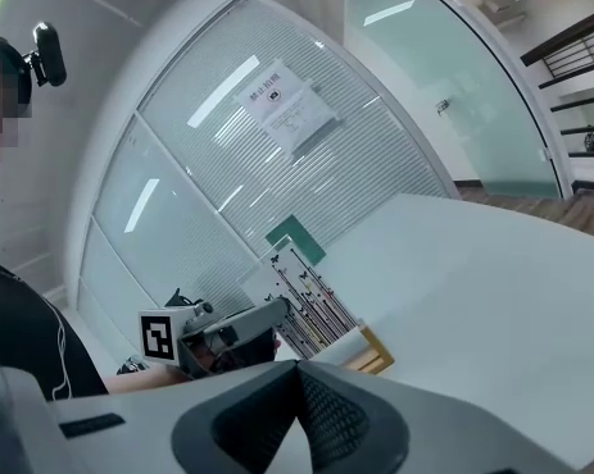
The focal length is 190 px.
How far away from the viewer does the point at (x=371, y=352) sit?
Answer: Approx. 20.5 cm
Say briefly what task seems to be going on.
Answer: Handling a patterned white item on a table with hand-held grippers.
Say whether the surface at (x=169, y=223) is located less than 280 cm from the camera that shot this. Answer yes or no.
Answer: Yes
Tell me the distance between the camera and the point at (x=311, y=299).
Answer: Approx. 22.7 cm
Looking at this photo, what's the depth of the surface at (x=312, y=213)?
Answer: Approx. 105.3 cm
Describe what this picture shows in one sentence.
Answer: A tilted wide-angle view from a gripper shows a white table in an office with frosted glass walls, where another gripper device with a black-and-white marker reaches toward a white item patterned with dark stripes and butterflies.
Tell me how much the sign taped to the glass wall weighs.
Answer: I can't tell its weight from a photo.
